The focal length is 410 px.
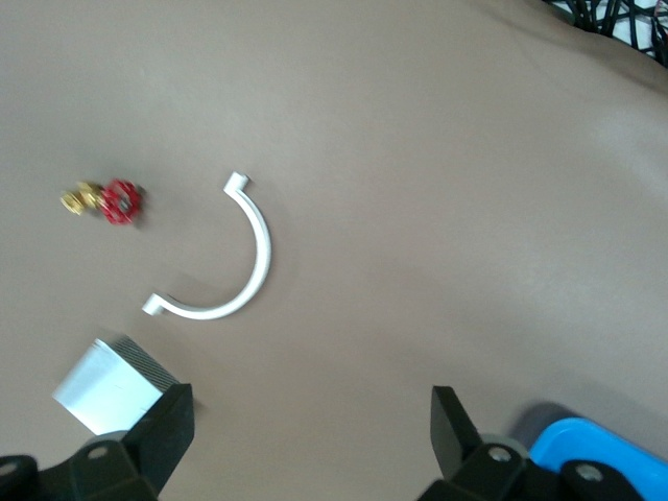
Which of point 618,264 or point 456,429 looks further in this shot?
point 618,264

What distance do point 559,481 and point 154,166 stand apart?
492 millimetres

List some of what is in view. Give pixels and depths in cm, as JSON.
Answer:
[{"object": "red valve", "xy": [120, 201], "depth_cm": 45.1}]

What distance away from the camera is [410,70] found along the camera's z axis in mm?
444

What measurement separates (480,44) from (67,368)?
2.066ft

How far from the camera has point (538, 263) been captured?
45.6cm

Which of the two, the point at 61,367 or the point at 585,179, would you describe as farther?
the point at 61,367

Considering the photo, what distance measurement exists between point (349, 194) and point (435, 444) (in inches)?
13.79

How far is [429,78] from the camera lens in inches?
17.46

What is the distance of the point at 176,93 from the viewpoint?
465 millimetres

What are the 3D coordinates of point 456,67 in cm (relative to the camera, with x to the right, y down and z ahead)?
(13.1, -20.6, 44.0)

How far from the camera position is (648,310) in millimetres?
453

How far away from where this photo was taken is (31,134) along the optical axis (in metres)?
0.482

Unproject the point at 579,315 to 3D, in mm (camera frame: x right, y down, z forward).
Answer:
(277, 70, 459)

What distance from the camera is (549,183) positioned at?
44.6 cm

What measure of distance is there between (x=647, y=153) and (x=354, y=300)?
1.177 ft

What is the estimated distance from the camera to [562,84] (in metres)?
0.434

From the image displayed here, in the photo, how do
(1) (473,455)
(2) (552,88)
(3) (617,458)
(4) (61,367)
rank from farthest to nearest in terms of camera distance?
1. (4) (61,367)
2. (3) (617,458)
3. (2) (552,88)
4. (1) (473,455)
